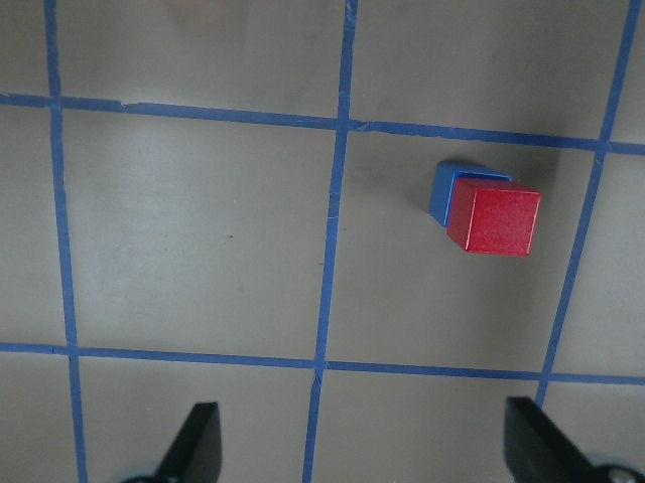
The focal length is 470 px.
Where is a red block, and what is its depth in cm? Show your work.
Pixel: (494, 211)
Edges: (450, 211), (534, 222)
Size in pixels = √((534 − 450)² + (222 − 211)²) = 85 px
Real size ≈ 6.2 cm
Distance = focal length × real size / size in pixels = 470 × 6.2 / 85 = 34.3 cm
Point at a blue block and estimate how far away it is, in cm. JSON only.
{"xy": [448, 170], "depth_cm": 39.3}
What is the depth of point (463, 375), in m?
0.486
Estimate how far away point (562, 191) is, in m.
0.434
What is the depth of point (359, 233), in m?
0.439
